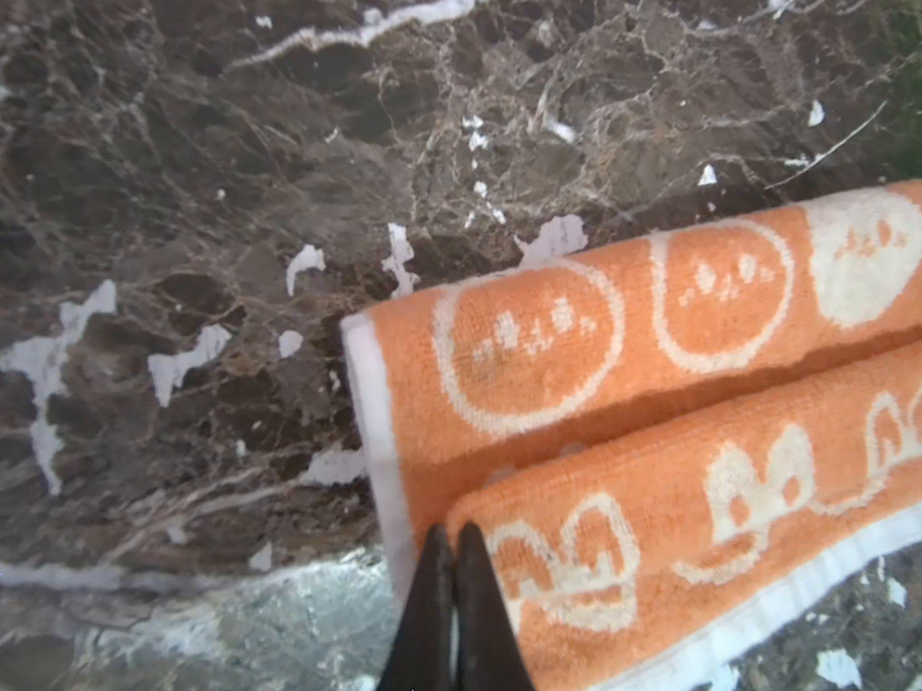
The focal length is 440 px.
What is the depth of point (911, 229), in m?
0.138
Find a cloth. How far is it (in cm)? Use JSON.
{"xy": [516, 368], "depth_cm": 10.4}
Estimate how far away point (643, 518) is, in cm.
11.2
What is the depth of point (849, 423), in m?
0.130
